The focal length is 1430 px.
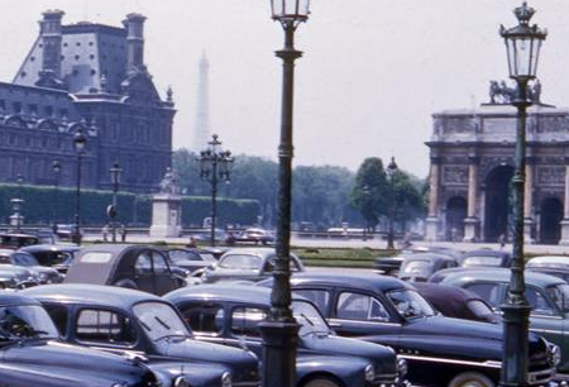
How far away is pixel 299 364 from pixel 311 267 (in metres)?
35.3

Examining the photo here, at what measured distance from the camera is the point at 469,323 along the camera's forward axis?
18258 mm

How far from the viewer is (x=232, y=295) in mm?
16291

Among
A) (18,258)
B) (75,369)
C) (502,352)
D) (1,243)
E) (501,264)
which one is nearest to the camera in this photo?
(75,369)

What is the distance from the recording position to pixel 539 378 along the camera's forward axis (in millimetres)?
17835

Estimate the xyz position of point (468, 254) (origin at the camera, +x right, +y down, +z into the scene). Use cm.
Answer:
(408, 136, 3219)

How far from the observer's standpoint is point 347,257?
62.4 meters

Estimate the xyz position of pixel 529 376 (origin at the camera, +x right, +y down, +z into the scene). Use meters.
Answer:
(2.95, 2.20, 17.57)

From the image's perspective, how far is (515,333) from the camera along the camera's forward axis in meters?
16.6

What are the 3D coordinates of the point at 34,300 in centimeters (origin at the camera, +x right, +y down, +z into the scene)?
(-240, 103, 1372)

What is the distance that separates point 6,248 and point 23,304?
96.4 feet

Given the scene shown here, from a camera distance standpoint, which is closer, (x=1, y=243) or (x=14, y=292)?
(x=14, y=292)

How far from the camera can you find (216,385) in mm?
14286

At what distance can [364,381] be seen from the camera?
51.6ft

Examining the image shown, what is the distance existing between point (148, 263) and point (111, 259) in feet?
3.56

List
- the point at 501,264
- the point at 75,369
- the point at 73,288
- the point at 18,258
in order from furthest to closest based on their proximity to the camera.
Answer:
1. the point at 18,258
2. the point at 501,264
3. the point at 73,288
4. the point at 75,369

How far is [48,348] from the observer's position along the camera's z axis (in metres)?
12.5

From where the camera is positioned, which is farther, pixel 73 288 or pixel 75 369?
pixel 73 288

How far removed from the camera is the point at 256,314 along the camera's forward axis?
16124mm

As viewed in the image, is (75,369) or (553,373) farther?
(553,373)

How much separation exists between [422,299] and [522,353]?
2.23m

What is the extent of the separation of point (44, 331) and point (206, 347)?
2.27 metres

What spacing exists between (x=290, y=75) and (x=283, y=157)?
80 centimetres
